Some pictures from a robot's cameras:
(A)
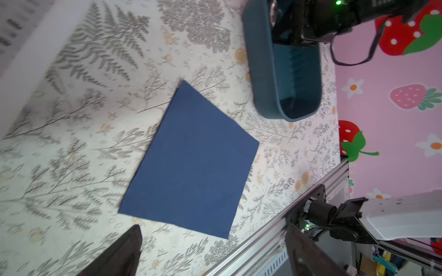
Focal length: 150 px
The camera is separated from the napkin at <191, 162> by 26 cm.
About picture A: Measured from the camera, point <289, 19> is 29 cm away.
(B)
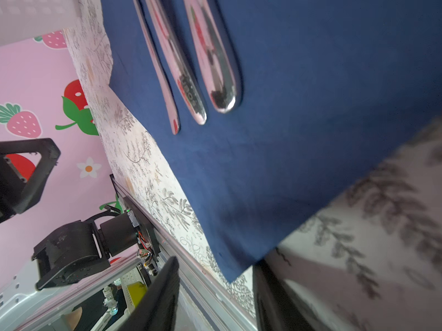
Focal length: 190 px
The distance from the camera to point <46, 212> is 53 cm.
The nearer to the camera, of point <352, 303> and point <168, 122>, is point <352, 303>.
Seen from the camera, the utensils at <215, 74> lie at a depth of 7 cm.
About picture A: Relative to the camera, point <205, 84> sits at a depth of 27 cm.
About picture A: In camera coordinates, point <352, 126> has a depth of 57 cm.
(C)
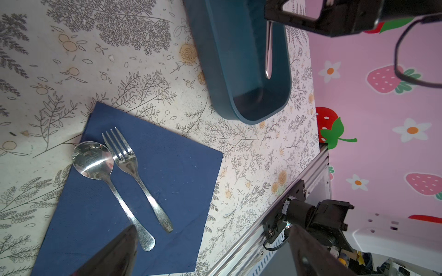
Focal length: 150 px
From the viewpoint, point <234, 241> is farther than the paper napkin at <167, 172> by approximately 10 cm.
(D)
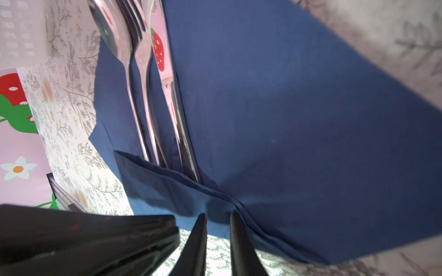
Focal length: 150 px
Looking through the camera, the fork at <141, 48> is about 10 cm away.
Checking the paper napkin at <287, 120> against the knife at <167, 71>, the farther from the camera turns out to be the knife.
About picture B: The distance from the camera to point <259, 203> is 8 cm.
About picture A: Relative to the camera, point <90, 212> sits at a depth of 19 cm.
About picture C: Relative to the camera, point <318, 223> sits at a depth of 33 cm.
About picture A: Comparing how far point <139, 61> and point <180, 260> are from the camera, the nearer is point <139, 61>.
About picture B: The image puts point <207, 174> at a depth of 10 cm.
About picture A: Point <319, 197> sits 48 cm from the camera.
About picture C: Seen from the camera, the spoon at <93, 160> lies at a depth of 17 cm.
